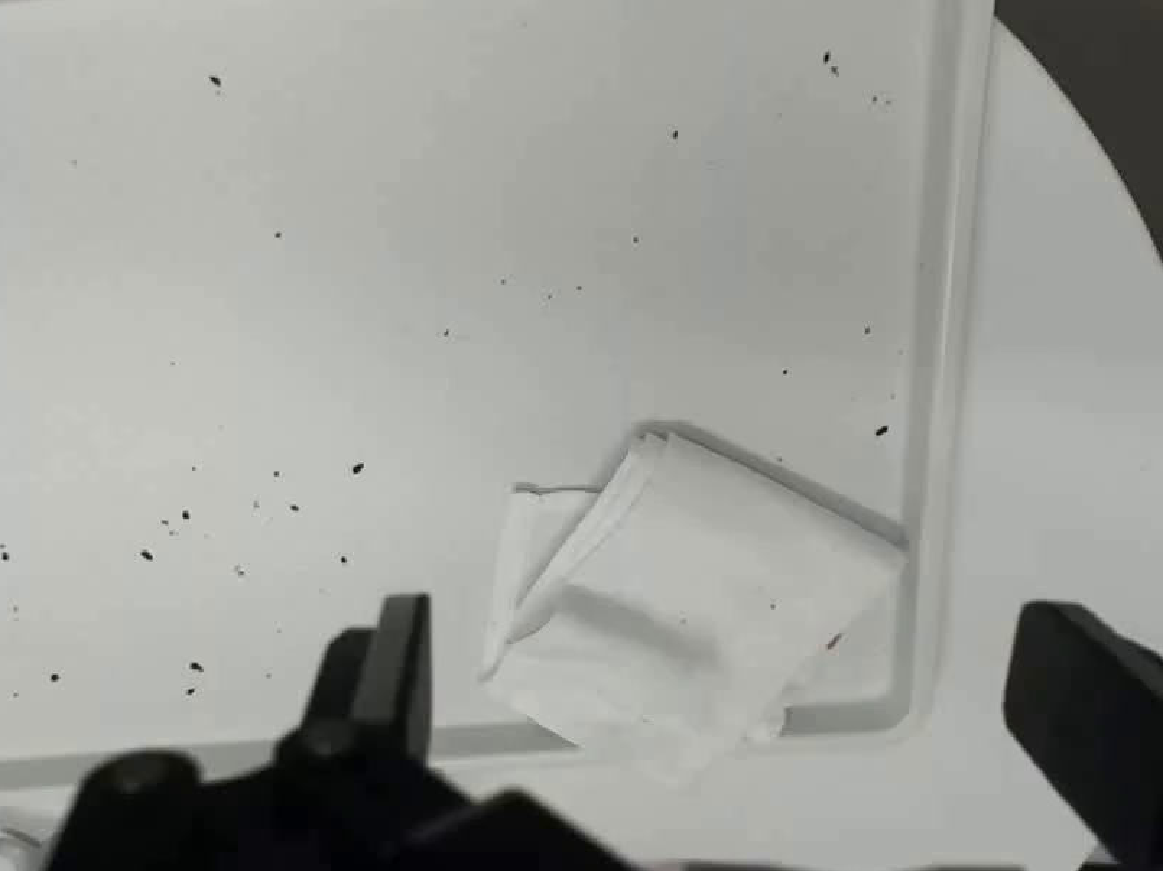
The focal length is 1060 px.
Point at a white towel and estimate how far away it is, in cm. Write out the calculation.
Location: (679, 587)
Edges: (505, 525), (797, 675)
Apparent size = sqrt((797 - 505)^2 + (675 - 525)^2) = 328 px
Physical size: about 18.4 cm
Depth = focal length * physical size / apparent size = 1060 * 18.4 / 328 = 59.5 cm
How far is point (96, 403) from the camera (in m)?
0.54
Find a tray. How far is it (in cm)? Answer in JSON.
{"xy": [127, 298], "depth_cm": 51.5}
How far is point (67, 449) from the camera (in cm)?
55.4
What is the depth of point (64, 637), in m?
0.61
